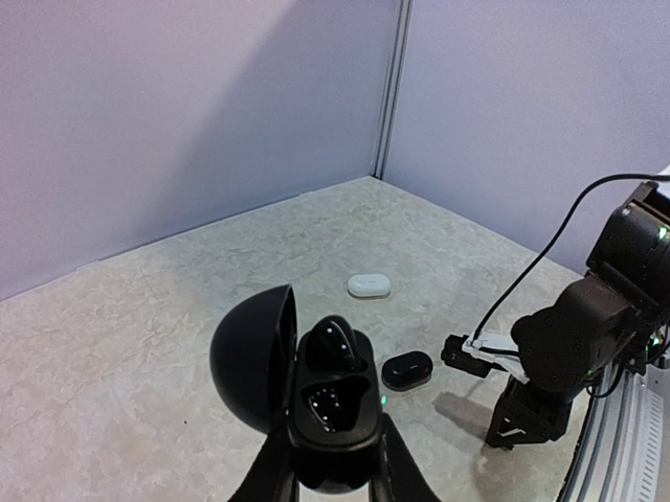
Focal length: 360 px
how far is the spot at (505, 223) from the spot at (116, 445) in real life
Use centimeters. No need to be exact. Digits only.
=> 89
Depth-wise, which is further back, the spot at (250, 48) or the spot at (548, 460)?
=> spot at (250, 48)
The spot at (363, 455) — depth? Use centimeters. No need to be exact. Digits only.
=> 7
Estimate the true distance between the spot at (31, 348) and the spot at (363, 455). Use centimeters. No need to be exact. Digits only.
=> 50
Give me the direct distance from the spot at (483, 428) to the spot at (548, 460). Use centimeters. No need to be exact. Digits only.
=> 9
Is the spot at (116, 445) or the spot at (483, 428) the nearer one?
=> spot at (116, 445)
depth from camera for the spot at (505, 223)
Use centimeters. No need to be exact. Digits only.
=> 82
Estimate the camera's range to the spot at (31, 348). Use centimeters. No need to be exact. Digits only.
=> 34
